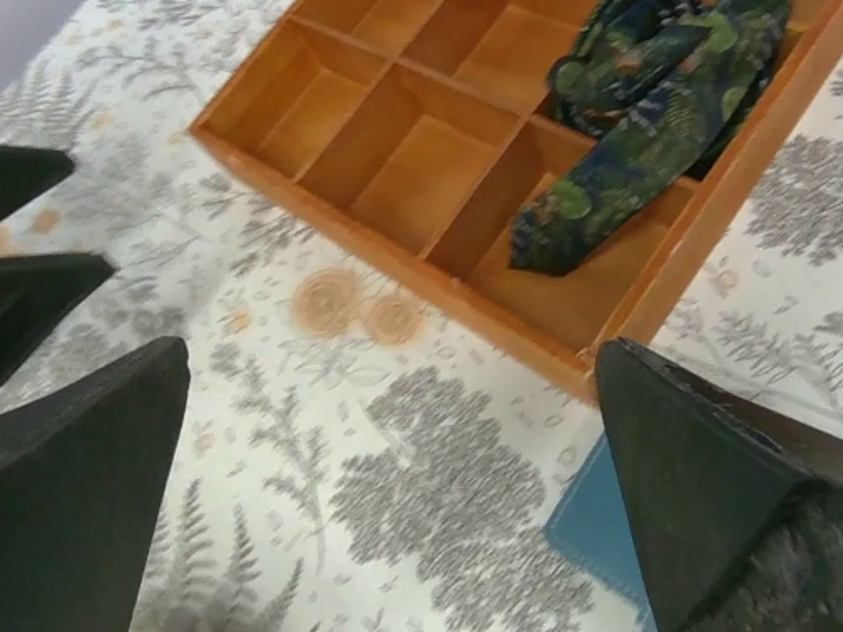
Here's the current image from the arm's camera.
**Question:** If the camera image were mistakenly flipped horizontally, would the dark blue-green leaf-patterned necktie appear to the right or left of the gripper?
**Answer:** Left.

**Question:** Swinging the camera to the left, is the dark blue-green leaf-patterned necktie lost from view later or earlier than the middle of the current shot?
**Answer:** Earlier.

